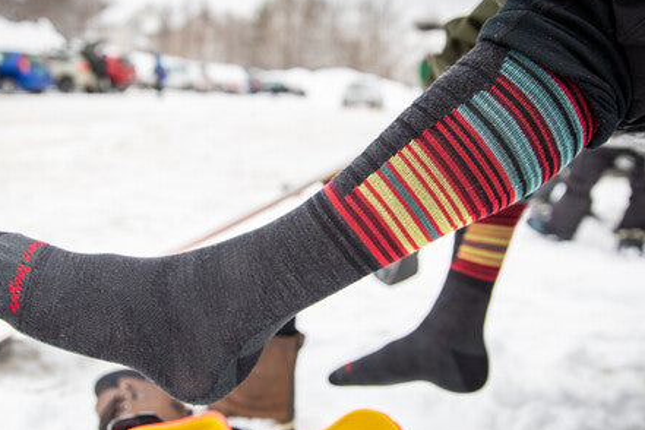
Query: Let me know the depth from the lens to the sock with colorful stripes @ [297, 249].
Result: 0.490 metres
